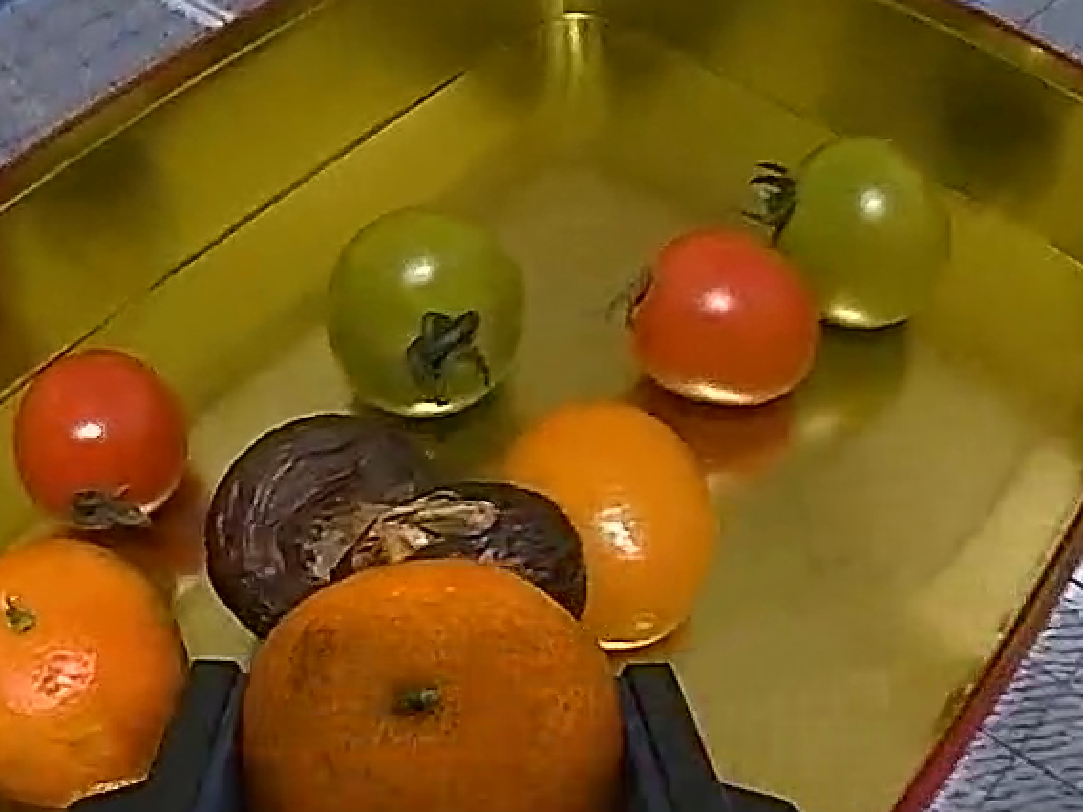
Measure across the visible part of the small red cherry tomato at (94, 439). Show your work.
True size ≈ 3.0 cm
Opposite edges: (12, 439), (186, 439)
Size in pixels = 186 - 12 = 174 px
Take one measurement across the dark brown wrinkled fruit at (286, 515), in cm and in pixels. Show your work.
True size ≈ 3.7 cm
Opposite edges: (214, 588), (384, 418)
Size in pixels = √((384 - 214)² + (588 - 418)²) = 240 px
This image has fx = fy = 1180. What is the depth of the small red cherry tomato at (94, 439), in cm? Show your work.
Distance from the camera = focal length · true size / size in pixels = 1180 · 3.0 / 174 = 20.3 cm
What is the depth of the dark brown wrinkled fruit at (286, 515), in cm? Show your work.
Distance from the camera = focal length · true size / size in pixels = 1180 · 3.7 / 240 = 18.2 cm
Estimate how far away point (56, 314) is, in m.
0.226
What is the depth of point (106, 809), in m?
0.090
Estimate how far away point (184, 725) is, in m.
0.103
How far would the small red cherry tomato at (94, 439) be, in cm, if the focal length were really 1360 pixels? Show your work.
Distance from the camera = focal length · true size / size in pixels = 1360 · 3.0 / 174 = 23.4 cm
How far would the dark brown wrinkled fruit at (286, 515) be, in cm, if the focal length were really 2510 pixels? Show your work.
Distance from the camera = focal length · true size / size in pixels = 2510 · 3.7 / 240 = 38.7 cm
